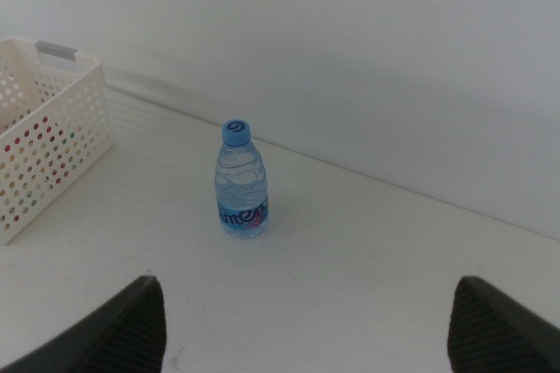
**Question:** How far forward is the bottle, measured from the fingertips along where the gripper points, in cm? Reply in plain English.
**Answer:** Counting only the direction the gripper points, the bottle is ahead of the jaw tips by 42.1 centimeters.

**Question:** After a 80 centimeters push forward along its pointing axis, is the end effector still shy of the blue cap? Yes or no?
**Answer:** no

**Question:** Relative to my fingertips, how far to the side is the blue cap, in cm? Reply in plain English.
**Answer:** Centering the tool tip on the blue cap calls for a sideways translation of 5.8 centimeters to the left.

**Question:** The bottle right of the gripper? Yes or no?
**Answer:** no

